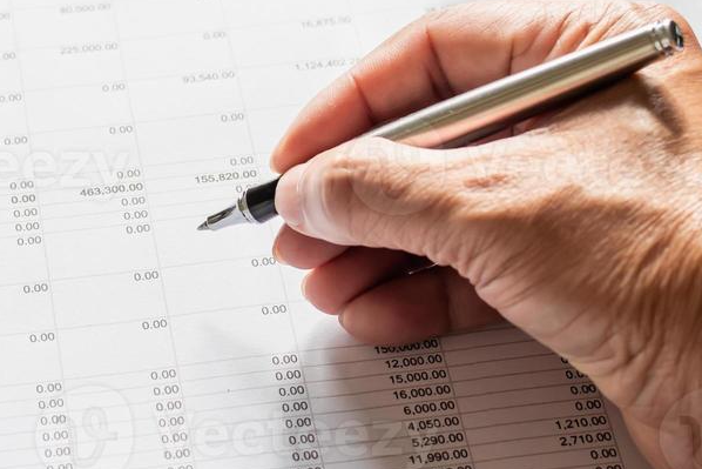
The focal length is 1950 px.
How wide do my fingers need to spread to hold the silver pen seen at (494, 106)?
Around 1.0cm
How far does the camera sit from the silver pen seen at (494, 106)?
Around 43.3cm
